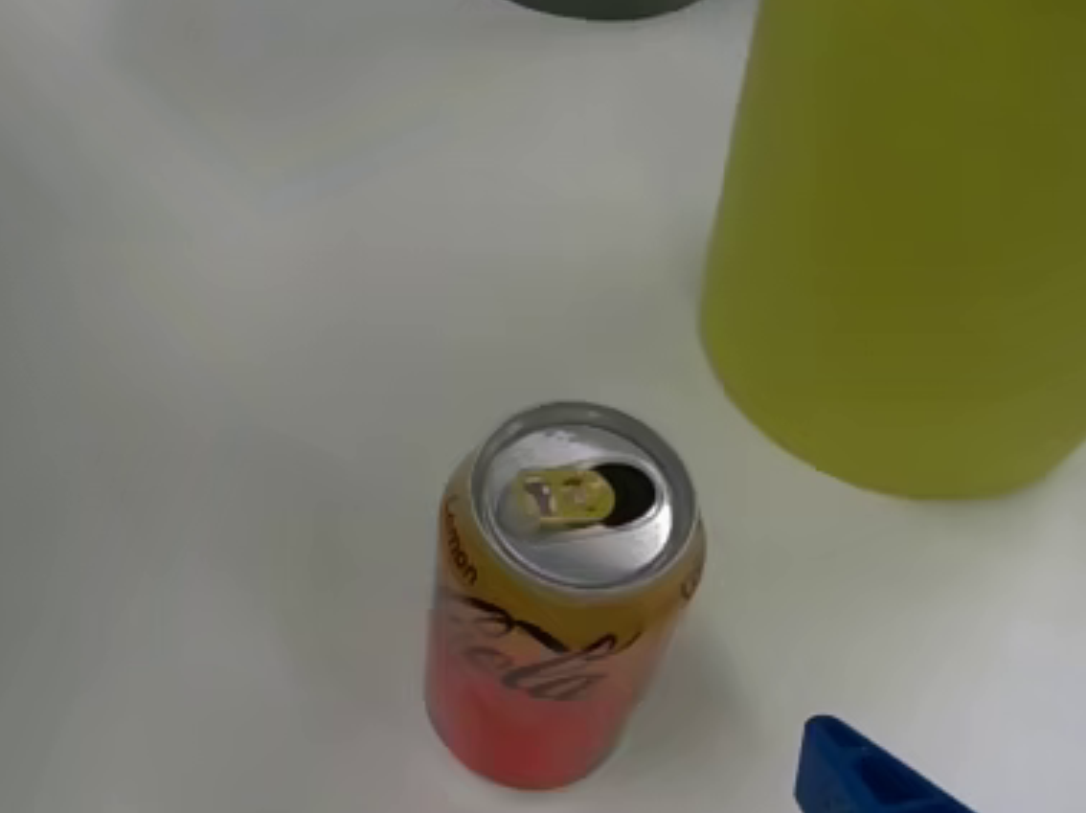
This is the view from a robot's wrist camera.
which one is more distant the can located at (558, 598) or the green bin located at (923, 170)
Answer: green bin
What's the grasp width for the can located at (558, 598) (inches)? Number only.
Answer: 2.4
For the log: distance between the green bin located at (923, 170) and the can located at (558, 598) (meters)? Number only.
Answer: 0.163
